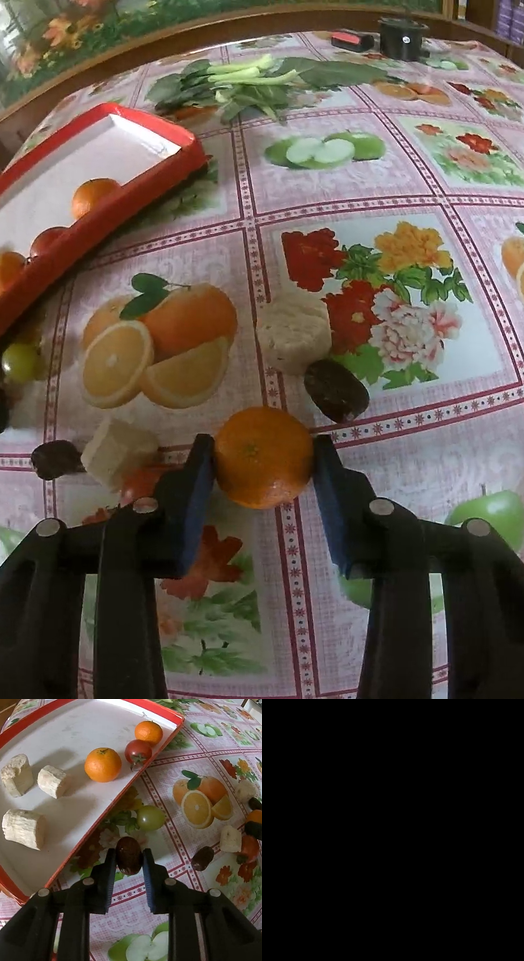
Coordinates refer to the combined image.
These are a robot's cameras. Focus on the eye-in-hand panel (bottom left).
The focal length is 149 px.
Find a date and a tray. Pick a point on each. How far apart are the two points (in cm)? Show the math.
Date: at (129, 856), depth ≈ 11.2 cm
Tray: at (121, 795), depth ≈ 11.2 cm
Offset in the image plane ≈ 4.7 cm
Depth offset = 11.2 - 11.2 = 0.0 cm
Total distance = √(offset in the image plane² + depth offset²) = √(4.7² + 0.0²) = 4.7 cm
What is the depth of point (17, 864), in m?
0.10
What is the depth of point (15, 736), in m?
0.15
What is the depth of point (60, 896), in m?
0.07
